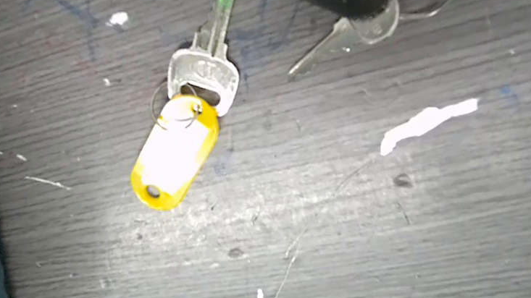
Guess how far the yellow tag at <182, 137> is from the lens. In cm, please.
17.8
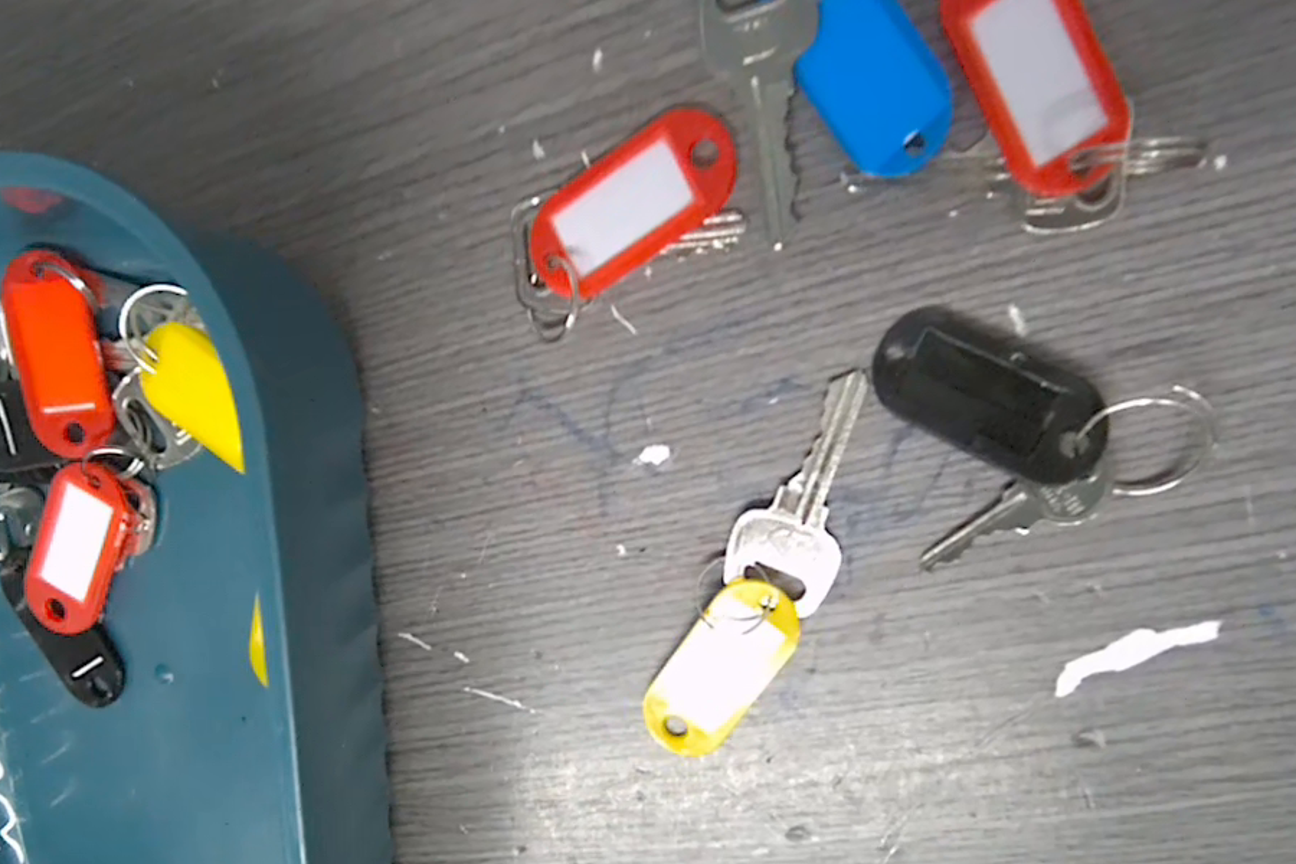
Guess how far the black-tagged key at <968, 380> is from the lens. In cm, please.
20.3
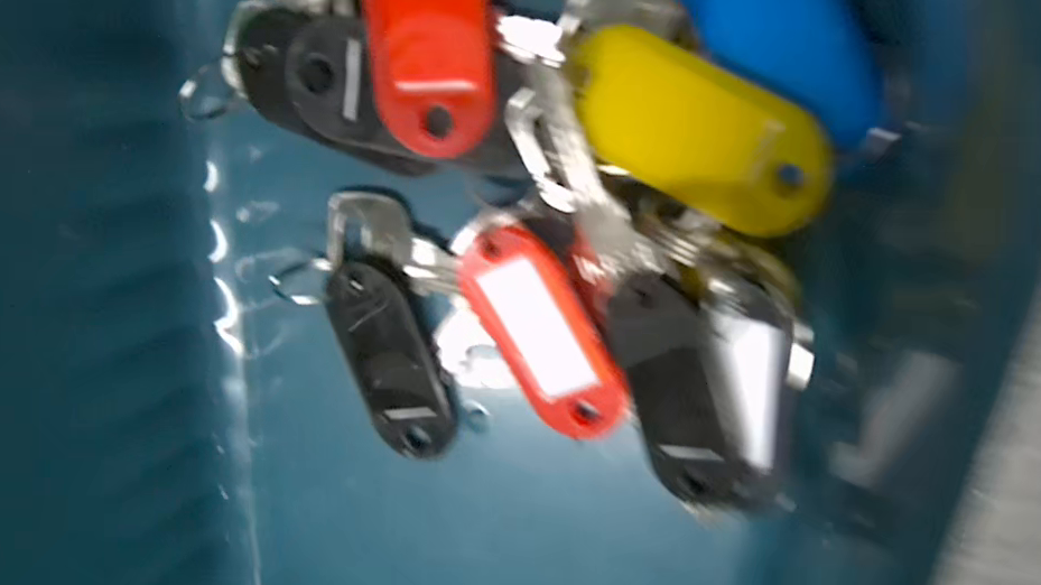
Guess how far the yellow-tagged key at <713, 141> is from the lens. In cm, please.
12.4
